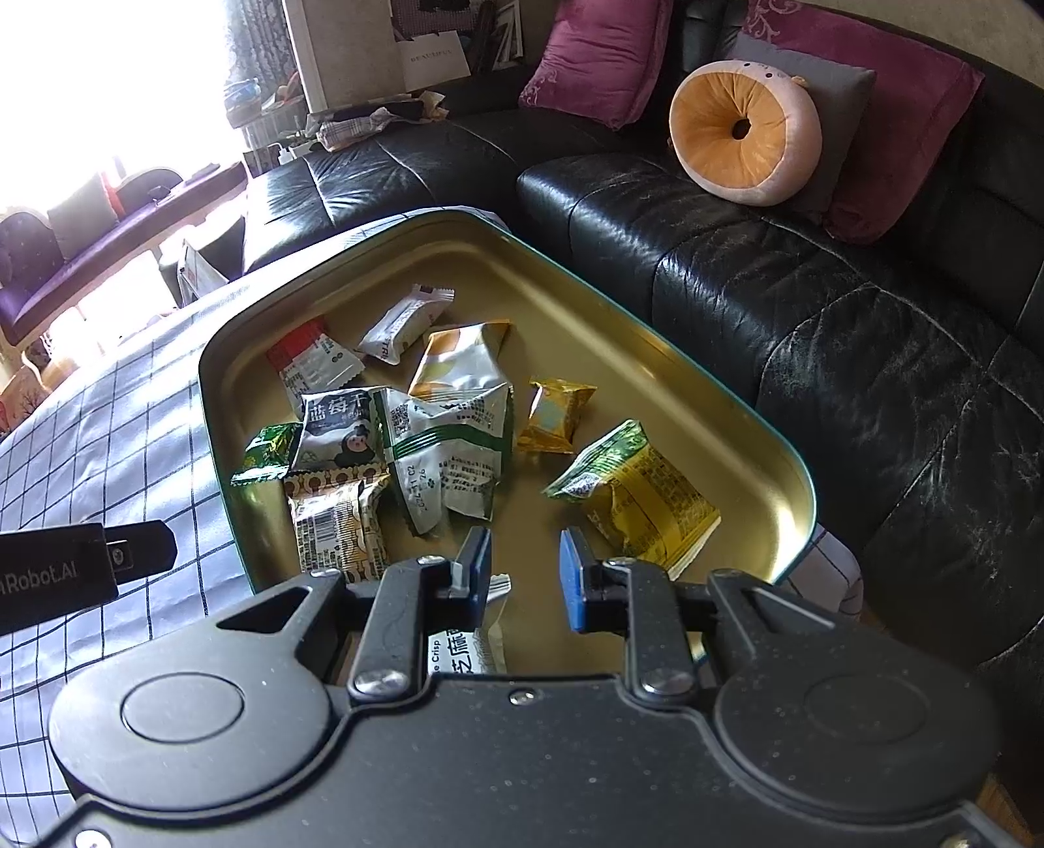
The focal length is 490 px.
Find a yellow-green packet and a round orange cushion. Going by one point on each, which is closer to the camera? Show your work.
Yellow-green packet: pixel (640, 496), depth: about 17.8 cm
Round orange cushion: pixel (744, 131), depth: about 80.0 cm
Comparison: 17.8 < 80.0
Answer: yellow-green packet
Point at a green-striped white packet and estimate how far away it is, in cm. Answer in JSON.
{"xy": [451, 451], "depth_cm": 19.0}
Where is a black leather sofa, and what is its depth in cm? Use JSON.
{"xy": [816, 314], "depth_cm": 59.9}
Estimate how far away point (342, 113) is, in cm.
141.7
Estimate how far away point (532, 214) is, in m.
1.077
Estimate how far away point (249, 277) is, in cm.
35.6
